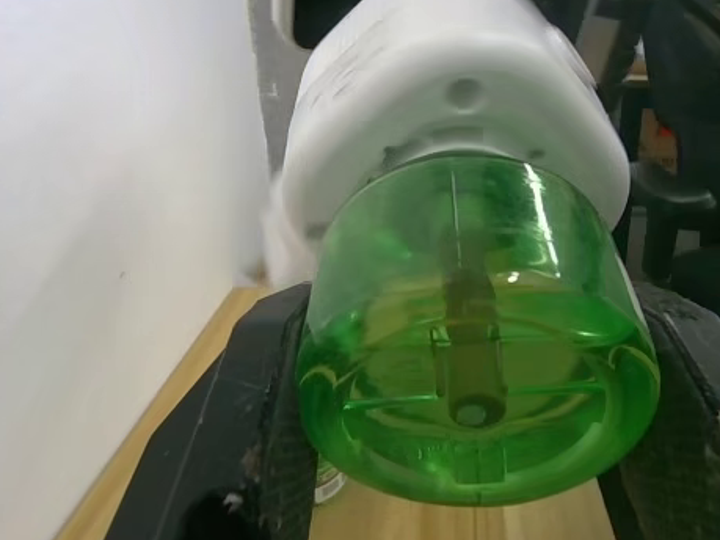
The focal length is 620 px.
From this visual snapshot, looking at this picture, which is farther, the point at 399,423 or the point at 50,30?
the point at 50,30

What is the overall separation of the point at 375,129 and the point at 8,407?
280 mm

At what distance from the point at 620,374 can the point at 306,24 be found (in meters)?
0.162

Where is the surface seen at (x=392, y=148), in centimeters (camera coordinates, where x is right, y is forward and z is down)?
(0.5, 8.9, -1.8)

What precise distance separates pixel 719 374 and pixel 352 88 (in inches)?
2.30

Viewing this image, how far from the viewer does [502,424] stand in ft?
0.239

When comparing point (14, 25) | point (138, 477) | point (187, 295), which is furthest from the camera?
point (187, 295)

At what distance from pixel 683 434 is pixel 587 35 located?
121mm

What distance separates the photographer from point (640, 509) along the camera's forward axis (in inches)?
3.06

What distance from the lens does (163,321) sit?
0.446 m

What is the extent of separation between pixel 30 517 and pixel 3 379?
0.071m

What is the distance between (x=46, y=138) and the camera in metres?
0.325

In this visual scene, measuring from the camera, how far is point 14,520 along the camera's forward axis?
300mm

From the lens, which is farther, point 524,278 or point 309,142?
point 309,142

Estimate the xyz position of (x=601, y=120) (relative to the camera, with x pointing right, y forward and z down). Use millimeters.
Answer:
(36, 89, -22)

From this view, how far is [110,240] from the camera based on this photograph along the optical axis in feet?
1.250

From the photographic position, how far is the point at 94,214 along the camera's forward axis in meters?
0.365

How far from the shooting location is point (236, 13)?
23.59 inches

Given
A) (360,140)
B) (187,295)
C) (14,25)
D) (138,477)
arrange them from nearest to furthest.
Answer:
(138,477) → (360,140) → (14,25) → (187,295)

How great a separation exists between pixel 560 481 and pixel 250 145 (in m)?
0.588

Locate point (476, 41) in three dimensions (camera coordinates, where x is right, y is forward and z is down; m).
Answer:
(0.016, 0.081, -0.031)

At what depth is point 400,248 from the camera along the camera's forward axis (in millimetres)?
71

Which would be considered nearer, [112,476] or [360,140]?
[360,140]
